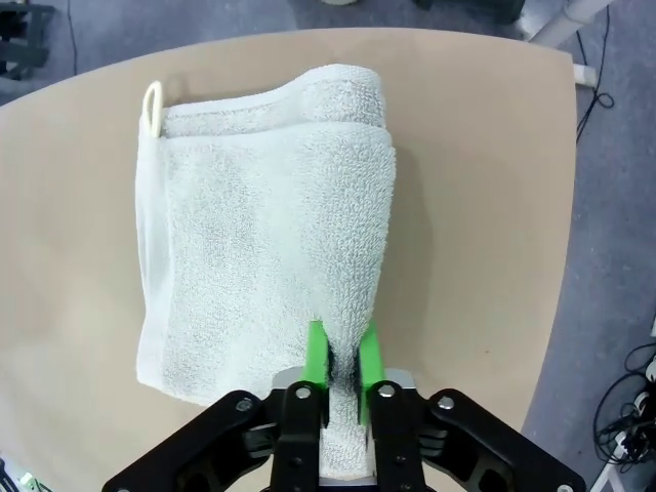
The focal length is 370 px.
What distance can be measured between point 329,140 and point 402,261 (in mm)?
97

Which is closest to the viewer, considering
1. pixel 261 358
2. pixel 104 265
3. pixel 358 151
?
pixel 358 151

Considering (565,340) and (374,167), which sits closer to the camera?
(374,167)

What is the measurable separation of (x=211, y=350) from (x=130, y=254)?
0.107 m

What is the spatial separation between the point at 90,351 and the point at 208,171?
0.723 feet

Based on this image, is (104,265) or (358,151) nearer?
(358,151)

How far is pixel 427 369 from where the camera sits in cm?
21.9

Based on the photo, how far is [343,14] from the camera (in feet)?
3.136

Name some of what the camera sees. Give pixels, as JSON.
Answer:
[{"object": "off-white towel", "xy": [268, 205]}]

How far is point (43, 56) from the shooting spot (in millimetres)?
1201

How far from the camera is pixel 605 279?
988 mm

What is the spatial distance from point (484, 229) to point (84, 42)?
5.673 ft

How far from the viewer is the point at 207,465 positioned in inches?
3.28

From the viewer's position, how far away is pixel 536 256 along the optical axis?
0.190 meters

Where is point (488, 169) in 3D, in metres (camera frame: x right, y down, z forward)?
(0.087, -0.046, 0.186)

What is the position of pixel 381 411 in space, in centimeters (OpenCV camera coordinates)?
(1.4, 4.3, 9.4)

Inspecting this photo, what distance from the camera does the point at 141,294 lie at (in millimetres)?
250

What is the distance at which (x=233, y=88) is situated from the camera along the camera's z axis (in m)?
0.202
